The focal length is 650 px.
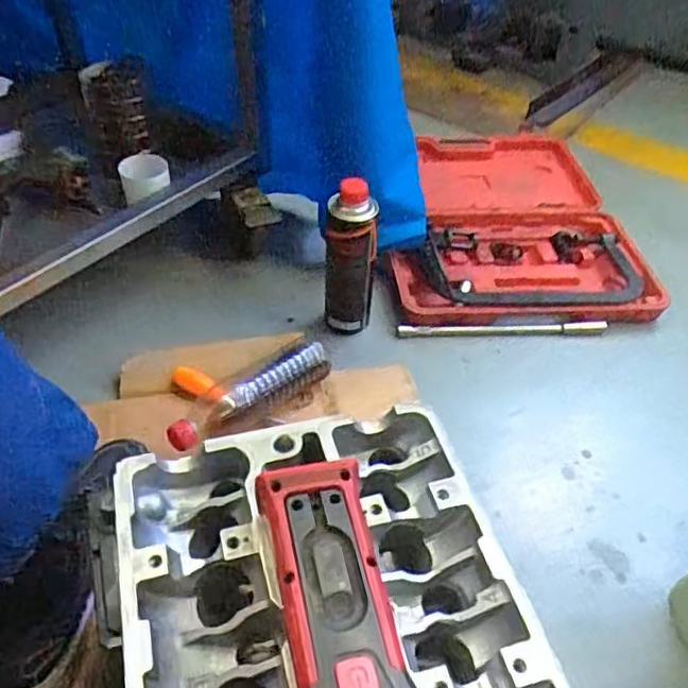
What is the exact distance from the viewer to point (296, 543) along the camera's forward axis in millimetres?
301

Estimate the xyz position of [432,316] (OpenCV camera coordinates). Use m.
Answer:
(0.131, -0.040, 0.959)

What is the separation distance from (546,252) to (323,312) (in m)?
0.410

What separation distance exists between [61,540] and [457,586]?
0.360 m

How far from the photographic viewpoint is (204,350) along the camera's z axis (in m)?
0.824

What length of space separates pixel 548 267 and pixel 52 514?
82.2cm

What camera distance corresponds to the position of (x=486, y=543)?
344 millimetres

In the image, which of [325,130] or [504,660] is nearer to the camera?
[504,660]

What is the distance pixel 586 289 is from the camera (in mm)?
1021

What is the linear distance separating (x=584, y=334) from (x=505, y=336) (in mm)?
118

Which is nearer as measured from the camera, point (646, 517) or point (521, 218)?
point (646, 517)

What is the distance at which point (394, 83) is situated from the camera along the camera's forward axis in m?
0.836

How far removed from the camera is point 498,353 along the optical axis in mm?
929

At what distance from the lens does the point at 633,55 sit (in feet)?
5.699

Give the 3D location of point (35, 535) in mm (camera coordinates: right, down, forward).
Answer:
(-253, 157, 530)

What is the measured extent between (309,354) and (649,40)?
149.1cm

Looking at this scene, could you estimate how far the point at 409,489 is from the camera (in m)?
0.388

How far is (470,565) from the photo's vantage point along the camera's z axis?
13.77 inches

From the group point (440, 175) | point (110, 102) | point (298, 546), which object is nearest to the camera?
point (298, 546)

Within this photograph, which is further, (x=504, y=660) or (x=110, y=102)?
(x=110, y=102)

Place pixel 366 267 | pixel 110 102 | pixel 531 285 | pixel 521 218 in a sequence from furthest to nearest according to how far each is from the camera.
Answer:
pixel 521 218, pixel 531 285, pixel 366 267, pixel 110 102

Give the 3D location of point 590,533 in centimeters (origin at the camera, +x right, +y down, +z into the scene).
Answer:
(28.0, 21.5, 73.3)

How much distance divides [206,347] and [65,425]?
1.023ft
